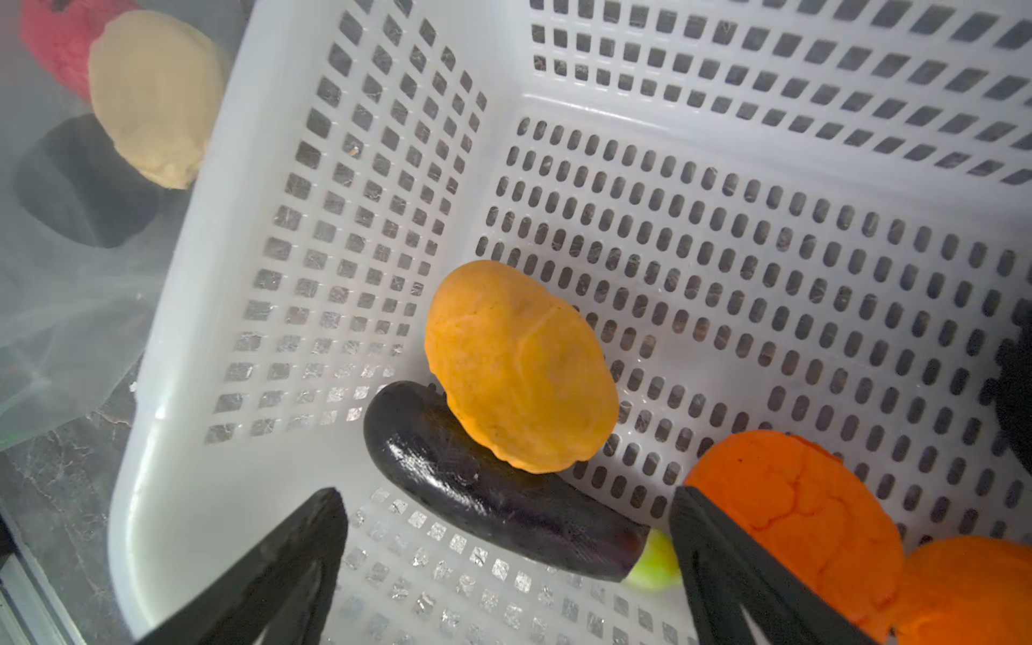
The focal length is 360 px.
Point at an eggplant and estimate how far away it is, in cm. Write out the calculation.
Position in the image: (480, 485)
Opposite edges: (368, 408), (655, 590)
Apparent size = sqrt((655 - 368)^2 + (590 - 408)^2) = 340 px
Real size: about 14.0 cm
Distance from the camera = focal length * real size / apparent size = 360 * 14.0 / 340 = 14.8 cm
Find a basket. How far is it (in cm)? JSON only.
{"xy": [726, 223], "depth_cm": 17.0}
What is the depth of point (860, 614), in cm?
10.2
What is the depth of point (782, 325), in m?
0.16
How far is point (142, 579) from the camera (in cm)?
10.8
